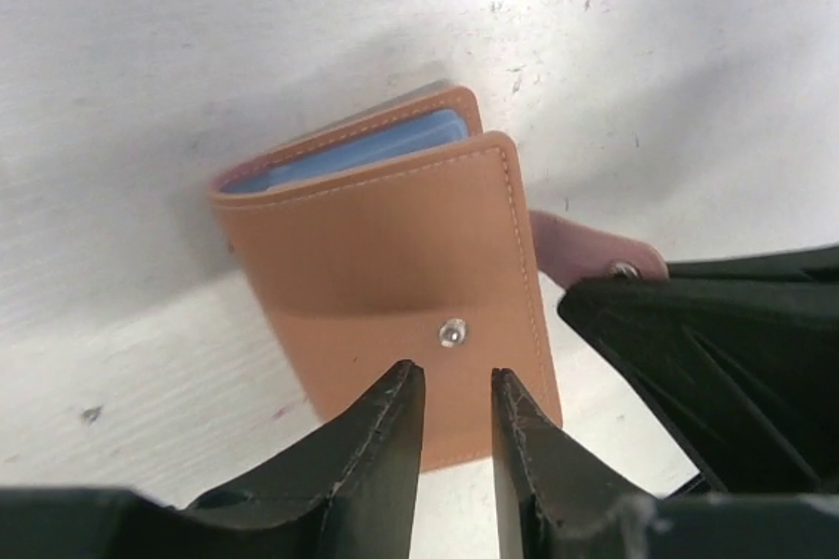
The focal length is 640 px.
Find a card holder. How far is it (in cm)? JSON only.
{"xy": [372, 219], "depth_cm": 15.0}
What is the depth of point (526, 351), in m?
0.175
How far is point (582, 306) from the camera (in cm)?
18.0
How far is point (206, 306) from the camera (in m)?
0.175
